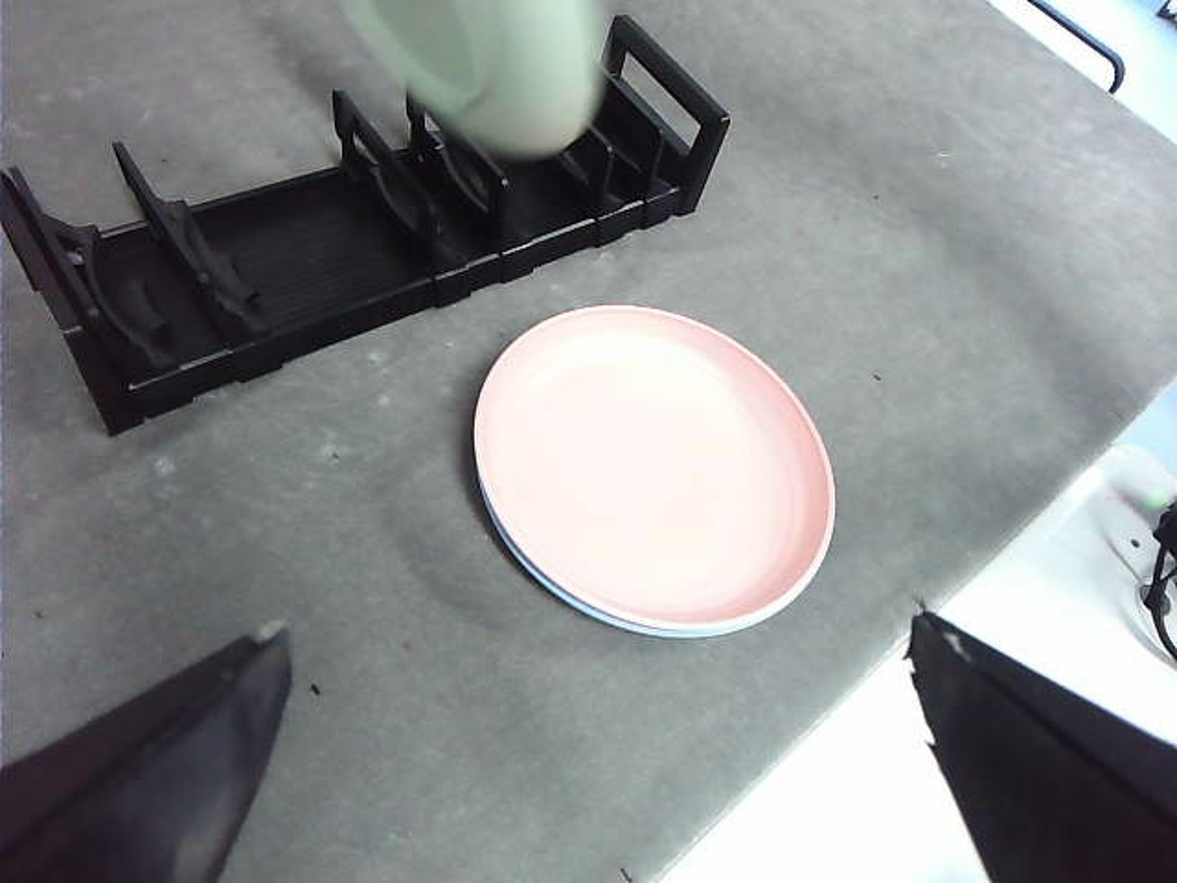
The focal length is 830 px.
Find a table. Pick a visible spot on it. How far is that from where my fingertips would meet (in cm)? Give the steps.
Where the fingertips would meet: pixel (609, 642), depth ≈ 12.3 cm
Table: pixel (368, 571), depth ≈ 41.1 cm
Forward = object depth − fingertip depth = 41.1 − 12.3 = 28.8 cm
Right of the fingertips ≈ -11.6 cm
Down from the fingertips ≈ 3.4 cm
Distance = √(forward² + right² + down²) = √(28.8² + (-11.6)² + 3.4²) = 31.2 cm
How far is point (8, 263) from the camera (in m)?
0.46
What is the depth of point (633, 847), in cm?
37.0
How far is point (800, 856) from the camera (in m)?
0.39
